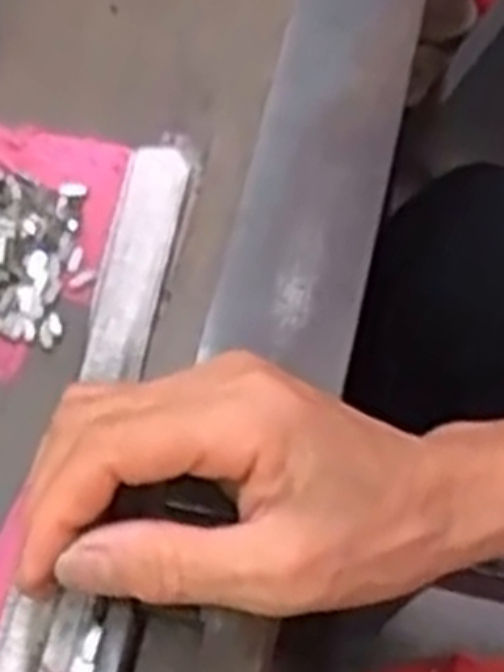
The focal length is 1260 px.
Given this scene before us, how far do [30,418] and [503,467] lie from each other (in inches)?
5.80

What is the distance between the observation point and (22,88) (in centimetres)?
47.5

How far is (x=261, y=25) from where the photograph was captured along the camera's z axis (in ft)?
1.599

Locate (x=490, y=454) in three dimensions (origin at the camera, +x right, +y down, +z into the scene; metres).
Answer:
(0.068, 0.034, 0.363)

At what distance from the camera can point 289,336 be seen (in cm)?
42.5

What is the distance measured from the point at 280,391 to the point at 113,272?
0.370ft

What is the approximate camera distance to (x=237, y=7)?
0.493 m

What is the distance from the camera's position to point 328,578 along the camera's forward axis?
0.327m

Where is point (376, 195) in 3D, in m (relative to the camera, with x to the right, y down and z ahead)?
(0.044, -0.049, 0.452)

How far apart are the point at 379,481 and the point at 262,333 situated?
0.101 m

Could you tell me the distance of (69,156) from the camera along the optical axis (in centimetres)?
44.6

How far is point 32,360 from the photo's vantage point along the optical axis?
1.334 ft

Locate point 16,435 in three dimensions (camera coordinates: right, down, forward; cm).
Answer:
(-7.5, 3.2, 39.5)

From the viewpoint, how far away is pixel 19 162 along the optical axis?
0.442 m

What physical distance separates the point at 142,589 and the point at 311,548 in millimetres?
46

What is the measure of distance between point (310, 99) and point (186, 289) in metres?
0.086

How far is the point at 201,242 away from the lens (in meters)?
0.443

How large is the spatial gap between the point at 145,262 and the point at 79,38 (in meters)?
0.109
